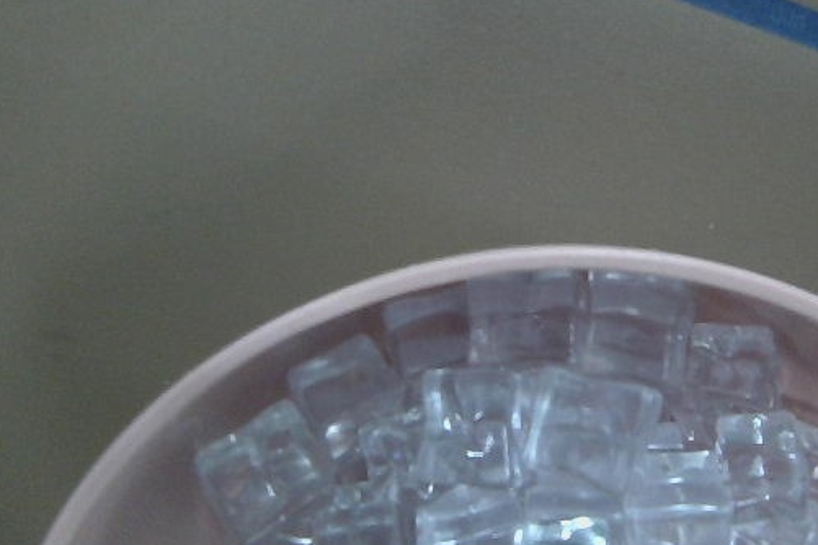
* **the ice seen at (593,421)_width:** 2.5 centimeters
